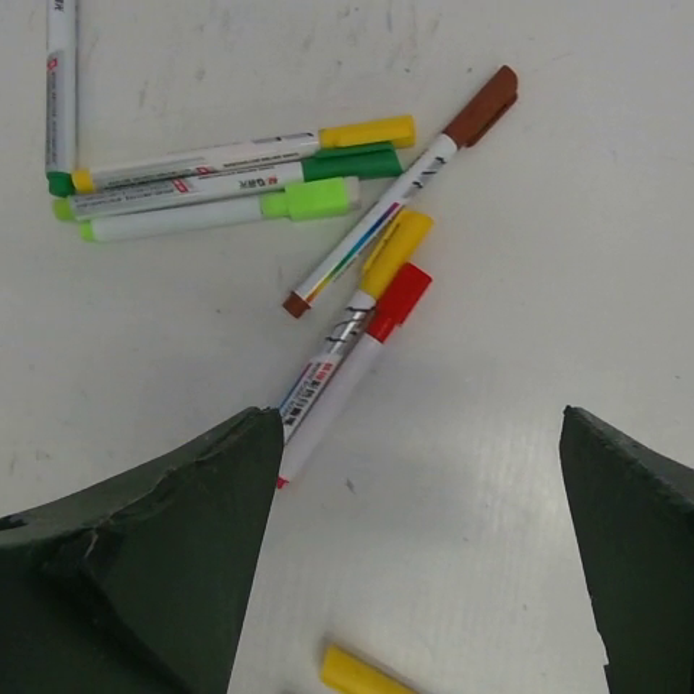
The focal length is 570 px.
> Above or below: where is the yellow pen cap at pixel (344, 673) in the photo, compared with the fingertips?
below
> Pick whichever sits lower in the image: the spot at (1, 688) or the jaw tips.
the spot at (1, 688)
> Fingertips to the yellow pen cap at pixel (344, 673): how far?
12.9 cm
